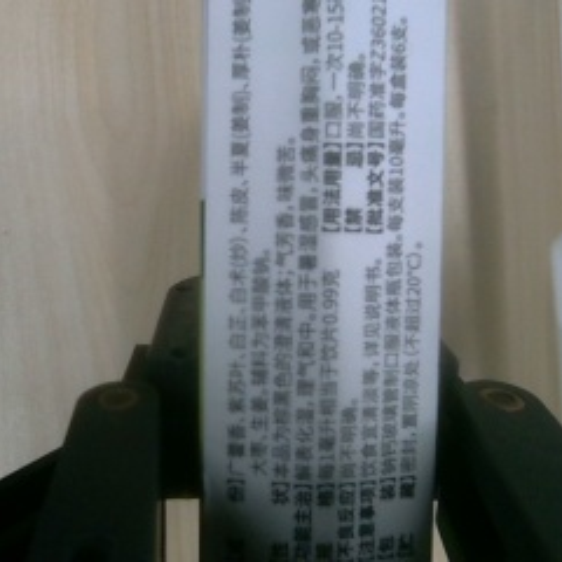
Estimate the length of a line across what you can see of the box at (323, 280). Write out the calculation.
Real size ≈ 3.1 cm
Edge pixels: (201, 279), (440, 282)
Size in the image = √((440 - 201)² + (282 - 279)²) = 239 px
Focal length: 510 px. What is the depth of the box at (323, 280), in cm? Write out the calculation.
Depth = focal length · real size / size in the image = 510 · 3.1 / 239 = 6.6 cm
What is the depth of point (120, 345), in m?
0.174
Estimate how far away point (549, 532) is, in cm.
5.0
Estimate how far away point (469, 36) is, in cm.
17.1
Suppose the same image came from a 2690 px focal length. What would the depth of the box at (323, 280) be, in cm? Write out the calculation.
Depth = focal length · real size / size in the image = 2690 · 3.1 / 239 = 34.9 cm
